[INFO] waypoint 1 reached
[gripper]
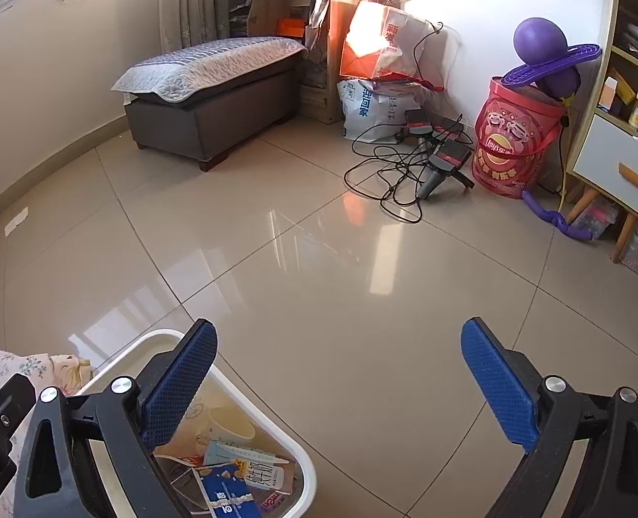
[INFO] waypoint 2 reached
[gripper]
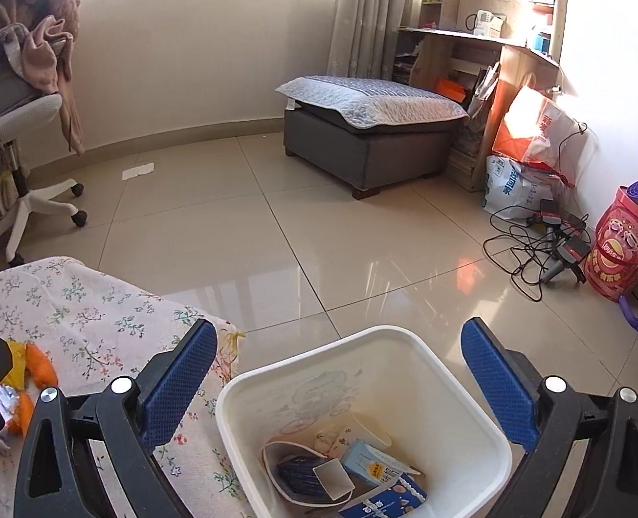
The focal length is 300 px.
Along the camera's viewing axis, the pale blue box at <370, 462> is 33.7 cm out.
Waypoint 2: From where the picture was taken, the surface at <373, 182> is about 104.9 cm away.
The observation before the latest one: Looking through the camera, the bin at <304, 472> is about 18.5 cm away.
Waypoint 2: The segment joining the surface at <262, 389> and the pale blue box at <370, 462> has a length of 20.0 cm.
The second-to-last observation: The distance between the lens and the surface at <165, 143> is 97.2 cm.
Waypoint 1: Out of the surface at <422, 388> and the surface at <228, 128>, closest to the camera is the surface at <422, 388>.
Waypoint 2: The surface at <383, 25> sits 121.6 cm from the camera.
